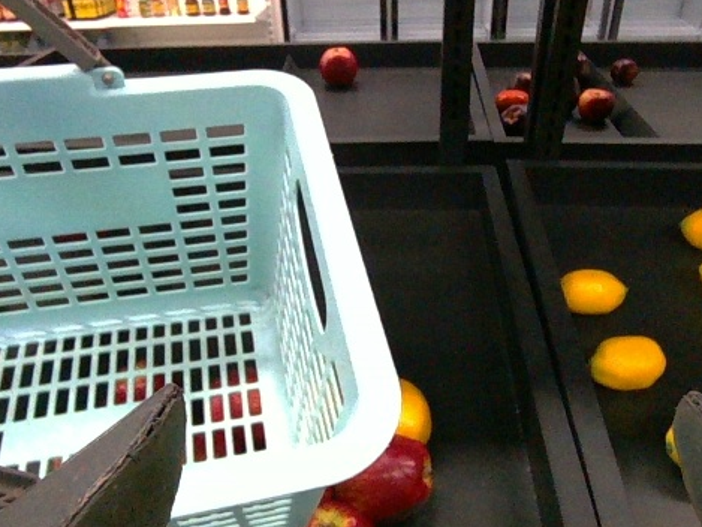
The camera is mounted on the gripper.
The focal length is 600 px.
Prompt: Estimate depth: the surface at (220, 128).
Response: 43.5 centimeters

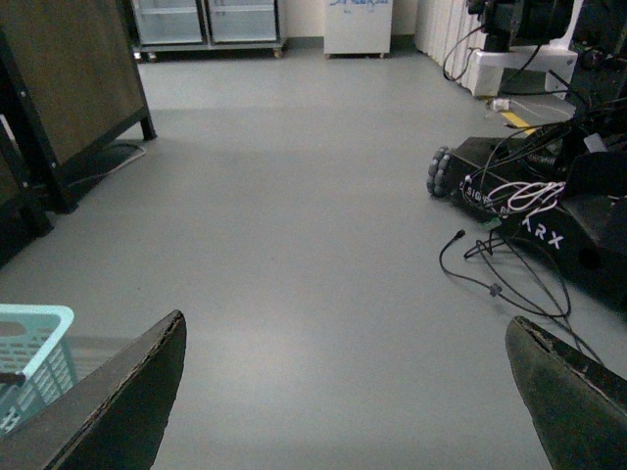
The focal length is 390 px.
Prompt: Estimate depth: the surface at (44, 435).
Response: 6.1 centimeters

